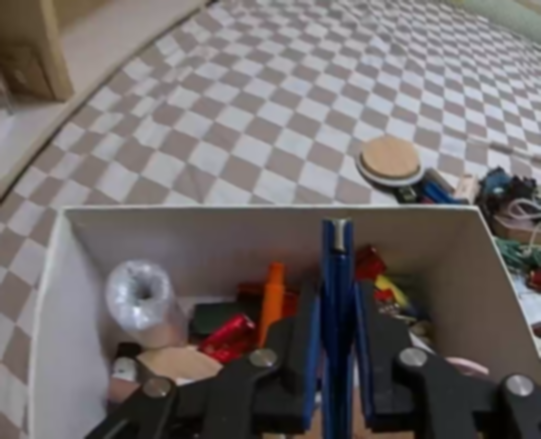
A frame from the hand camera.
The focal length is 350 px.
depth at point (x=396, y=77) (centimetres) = 51.2
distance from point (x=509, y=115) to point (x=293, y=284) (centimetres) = 52.6
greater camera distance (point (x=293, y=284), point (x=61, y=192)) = point (x=61, y=192)
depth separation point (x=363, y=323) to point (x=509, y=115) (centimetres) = 39.6
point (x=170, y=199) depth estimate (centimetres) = 32.3
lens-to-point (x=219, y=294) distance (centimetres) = 24.9
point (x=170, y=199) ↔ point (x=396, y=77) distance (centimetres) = 41.7
